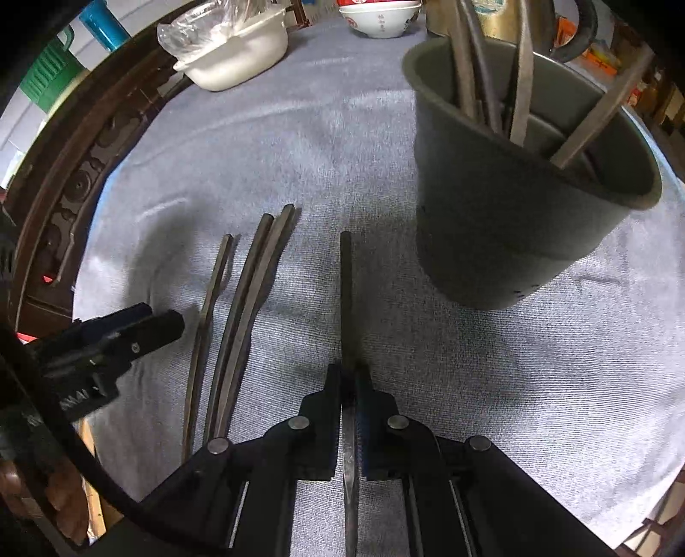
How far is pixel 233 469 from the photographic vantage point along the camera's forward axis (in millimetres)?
61

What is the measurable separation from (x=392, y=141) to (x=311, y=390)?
163 millimetres

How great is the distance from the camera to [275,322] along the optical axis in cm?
13.5

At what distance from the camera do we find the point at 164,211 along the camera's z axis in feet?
0.636

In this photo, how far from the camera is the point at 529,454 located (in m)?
0.088

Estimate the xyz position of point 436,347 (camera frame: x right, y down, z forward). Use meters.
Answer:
(0.041, 0.021, 0.115)

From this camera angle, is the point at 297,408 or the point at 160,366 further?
the point at 160,366

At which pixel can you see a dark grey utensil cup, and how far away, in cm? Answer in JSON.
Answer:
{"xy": [513, 205], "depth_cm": 4.2}

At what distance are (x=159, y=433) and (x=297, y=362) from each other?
0.128 m

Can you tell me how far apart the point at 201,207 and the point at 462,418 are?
22.6cm

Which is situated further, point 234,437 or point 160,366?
point 160,366

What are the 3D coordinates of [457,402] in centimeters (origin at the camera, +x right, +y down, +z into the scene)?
(5.1, 4.6, 10.6)

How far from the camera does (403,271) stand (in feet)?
0.421

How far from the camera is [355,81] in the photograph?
0.187 m

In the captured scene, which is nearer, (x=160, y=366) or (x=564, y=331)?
(x=564, y=331)

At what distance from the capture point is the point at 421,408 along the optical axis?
10.9 centimetres

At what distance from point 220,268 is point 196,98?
1.222 ft

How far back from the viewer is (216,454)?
0.199 feet
